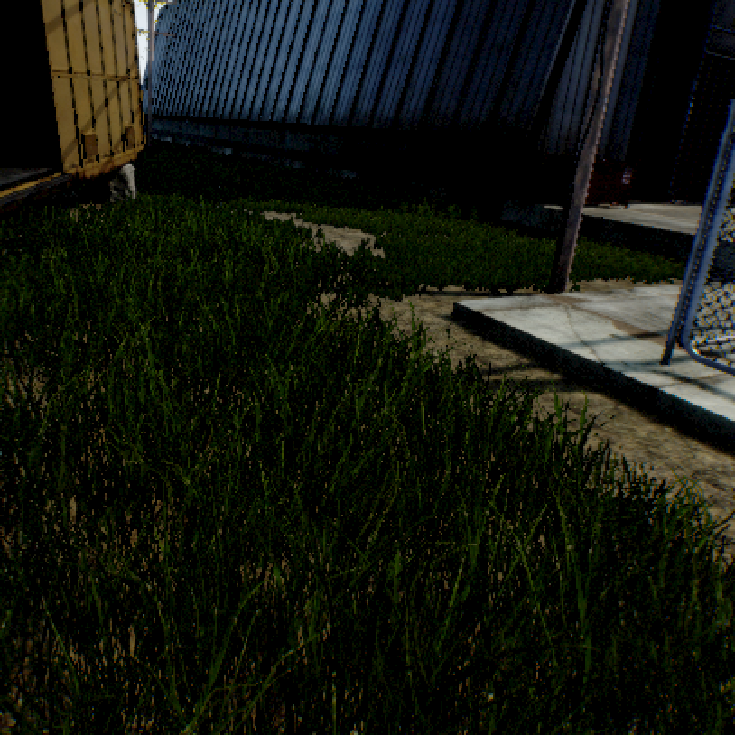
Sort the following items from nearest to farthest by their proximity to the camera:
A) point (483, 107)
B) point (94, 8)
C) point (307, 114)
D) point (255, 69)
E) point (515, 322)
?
point (515, 322) < point (94, 8) < point (483, 107) < point (307, 114) < point (255, 69)

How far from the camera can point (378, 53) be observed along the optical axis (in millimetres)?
19580

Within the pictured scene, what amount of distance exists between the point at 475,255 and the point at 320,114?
16021 mm

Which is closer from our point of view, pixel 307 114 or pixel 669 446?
pixel 669 446

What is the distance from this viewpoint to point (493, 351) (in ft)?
18.9

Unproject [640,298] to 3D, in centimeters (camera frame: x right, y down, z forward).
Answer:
(349, -95, 780)

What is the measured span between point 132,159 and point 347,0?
14533 mm

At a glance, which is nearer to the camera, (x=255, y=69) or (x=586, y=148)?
(x=586, y=148)

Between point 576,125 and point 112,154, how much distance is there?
467 inches

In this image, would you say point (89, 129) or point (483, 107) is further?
point (483, 107)

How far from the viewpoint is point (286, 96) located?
82.4 ft

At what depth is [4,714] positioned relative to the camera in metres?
1.91

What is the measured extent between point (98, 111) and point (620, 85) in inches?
534

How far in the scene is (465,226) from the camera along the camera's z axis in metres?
12.7

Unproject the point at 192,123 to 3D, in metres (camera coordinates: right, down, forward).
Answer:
(-11.74, -16.41, 36.11)

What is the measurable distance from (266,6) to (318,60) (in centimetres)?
865

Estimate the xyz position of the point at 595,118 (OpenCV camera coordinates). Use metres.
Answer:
(2.82, -3.15, 7.19)

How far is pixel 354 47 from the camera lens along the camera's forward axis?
20.9m

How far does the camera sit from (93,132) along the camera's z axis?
948 cm

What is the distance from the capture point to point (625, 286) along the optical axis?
934 centimetres

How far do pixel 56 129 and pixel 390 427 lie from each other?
26.4 ft

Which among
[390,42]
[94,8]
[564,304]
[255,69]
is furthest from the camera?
[255,69]

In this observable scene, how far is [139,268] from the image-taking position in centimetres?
553
